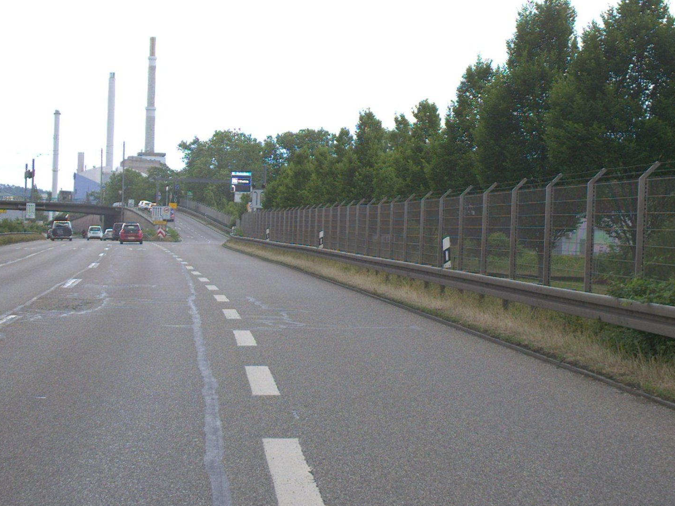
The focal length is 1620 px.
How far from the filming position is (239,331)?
23.2 metres

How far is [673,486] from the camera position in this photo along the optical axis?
9.67 meters

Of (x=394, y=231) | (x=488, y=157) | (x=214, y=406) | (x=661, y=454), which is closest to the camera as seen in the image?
(x=661, y=454)

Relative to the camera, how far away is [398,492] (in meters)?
9.22

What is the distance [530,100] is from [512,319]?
1524cm

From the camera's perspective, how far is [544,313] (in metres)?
23.2

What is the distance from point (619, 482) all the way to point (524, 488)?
0.72 metres

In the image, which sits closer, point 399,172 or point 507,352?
point 507,352

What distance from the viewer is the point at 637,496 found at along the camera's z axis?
9245 mm

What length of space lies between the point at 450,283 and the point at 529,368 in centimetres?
1221

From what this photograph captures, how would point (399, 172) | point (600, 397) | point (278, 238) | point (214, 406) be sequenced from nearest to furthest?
point (214, 406)
point (600, 397)
point (399, 172)
point (278, 238)

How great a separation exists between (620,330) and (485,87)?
28.5 m

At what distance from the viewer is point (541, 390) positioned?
15.3 meters

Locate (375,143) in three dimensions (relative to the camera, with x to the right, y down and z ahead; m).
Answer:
(1.68, -4.76, 70.59)

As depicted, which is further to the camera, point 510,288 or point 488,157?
point 488,157

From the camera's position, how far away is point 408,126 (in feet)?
206

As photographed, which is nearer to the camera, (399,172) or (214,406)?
(214,406)

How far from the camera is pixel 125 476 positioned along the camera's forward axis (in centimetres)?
978

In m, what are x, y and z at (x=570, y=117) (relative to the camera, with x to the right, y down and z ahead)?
(4.40, -2.55, 30.63)

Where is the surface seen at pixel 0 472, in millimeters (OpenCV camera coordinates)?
(-2029, 1316, 9679)

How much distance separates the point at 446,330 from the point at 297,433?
1225 cm

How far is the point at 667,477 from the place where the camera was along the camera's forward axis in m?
9.97

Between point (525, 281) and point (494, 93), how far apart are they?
21.6 m
